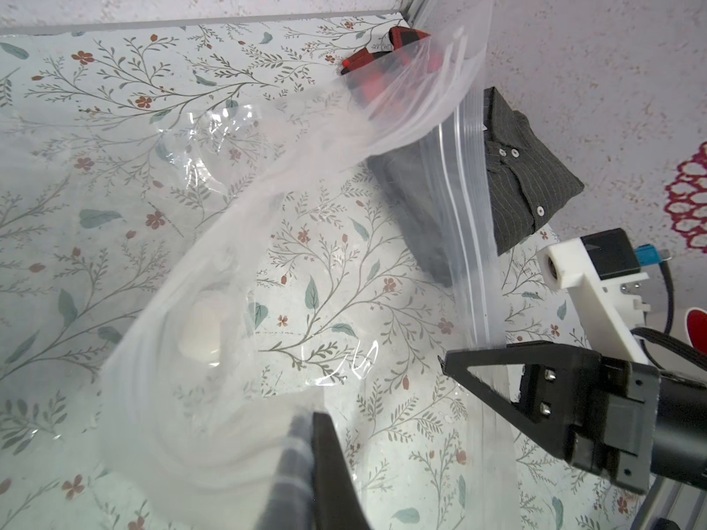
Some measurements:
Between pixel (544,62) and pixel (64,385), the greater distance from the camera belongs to pixel (544,62).
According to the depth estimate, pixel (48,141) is 235 mm from the camera.
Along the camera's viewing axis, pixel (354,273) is 309 mm out.
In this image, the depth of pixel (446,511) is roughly 276 mm.
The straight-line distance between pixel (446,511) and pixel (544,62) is 573 mm.
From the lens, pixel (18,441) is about 172 mm away.
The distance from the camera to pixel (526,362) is 209 mm.
